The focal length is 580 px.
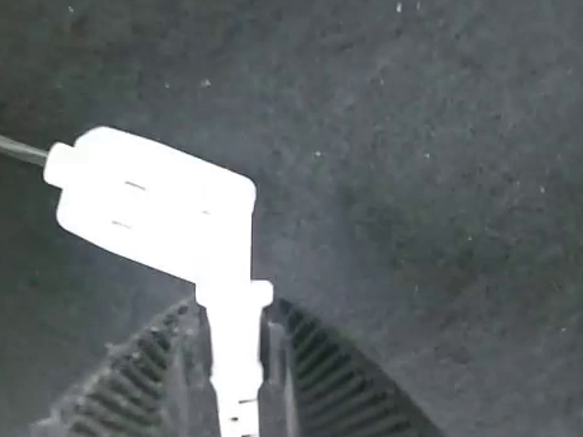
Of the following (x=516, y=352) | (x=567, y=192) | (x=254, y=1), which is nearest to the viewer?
(x=254, y=1)

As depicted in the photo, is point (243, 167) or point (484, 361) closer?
point (243, 167)

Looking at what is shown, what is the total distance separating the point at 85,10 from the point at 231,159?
2.11 inches

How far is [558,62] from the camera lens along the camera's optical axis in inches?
6.09

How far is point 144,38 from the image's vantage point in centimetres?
15.1

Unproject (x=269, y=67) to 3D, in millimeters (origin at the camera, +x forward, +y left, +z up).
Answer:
(154, 6, 40)

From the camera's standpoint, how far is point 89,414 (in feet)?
0.298

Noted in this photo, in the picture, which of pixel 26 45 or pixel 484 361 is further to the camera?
pixel 484 361

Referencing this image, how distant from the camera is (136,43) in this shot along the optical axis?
15.1cm

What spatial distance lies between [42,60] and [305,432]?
0.393ft

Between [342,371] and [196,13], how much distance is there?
9.7cm

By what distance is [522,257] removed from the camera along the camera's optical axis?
177mm

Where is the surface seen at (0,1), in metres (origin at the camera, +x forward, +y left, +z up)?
(0.147, 0.075, 0.056)

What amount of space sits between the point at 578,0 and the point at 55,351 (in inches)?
7.22

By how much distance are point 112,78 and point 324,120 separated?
58mm

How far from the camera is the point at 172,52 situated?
0.499 ft

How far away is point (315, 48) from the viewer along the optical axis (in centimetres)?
15.2

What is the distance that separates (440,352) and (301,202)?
0.229 feet

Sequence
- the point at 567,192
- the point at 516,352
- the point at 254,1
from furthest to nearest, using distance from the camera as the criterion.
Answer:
1. the point at 516,352
2. the point at 567,192
3. the point at 254,1

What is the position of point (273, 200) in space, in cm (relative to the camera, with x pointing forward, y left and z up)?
(16.9, 0.5, 0.5)

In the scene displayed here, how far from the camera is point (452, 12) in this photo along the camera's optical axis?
149mm

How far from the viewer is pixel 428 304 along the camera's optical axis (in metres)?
0.183
